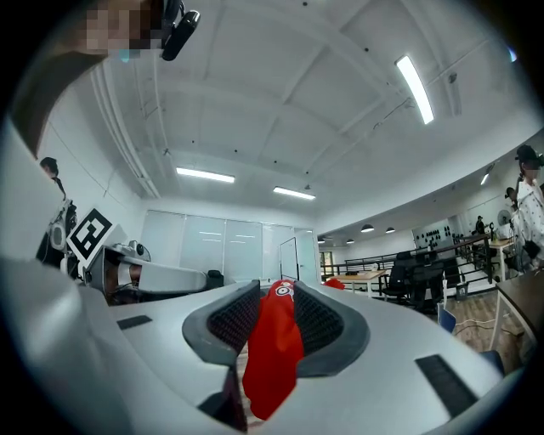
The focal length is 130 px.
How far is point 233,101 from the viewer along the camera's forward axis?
1861 millimetres

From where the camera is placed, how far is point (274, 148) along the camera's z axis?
299.2 centimetres

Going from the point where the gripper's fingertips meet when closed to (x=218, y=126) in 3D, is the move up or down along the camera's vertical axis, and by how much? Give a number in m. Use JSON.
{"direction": "up", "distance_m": 2.046}

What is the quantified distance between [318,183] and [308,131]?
1.93 meters

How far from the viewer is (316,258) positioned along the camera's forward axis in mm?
4569

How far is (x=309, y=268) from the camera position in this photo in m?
4.35

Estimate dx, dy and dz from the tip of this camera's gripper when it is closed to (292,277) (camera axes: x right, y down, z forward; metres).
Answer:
(0.443, 1.363, 2.733)

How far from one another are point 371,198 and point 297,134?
103.13 inches

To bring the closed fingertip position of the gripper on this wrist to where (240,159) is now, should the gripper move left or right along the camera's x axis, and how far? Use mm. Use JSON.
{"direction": "left", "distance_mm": 906}

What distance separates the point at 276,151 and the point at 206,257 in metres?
3.33

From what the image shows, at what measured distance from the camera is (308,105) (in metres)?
1.99

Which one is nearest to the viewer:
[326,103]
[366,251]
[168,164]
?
[326,103]

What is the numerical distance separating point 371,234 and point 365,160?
15.552 feet

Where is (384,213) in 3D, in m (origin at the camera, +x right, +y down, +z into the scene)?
(2.914, -0.100, 2.770)

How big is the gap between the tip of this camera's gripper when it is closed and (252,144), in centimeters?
335.3

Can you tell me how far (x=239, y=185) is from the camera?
4079mm

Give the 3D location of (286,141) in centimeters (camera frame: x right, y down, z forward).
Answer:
(28.1, -183.3, 281.1)

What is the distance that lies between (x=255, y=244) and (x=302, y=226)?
1929 mm

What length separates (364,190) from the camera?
327.7cm

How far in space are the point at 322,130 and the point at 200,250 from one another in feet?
13.87

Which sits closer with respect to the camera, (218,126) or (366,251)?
(218,126)

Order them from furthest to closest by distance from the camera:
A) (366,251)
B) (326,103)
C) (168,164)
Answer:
(366,251), (168,164), (326,103)

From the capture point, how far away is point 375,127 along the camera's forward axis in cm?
144.3

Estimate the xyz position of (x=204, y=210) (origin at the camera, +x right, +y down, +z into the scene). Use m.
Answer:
(-2.027, -0.208, 3.441)

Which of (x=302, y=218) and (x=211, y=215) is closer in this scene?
(x=211, y=215)

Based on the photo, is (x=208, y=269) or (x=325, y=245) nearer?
(x=208, y=269)

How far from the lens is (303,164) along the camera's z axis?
353.1cm
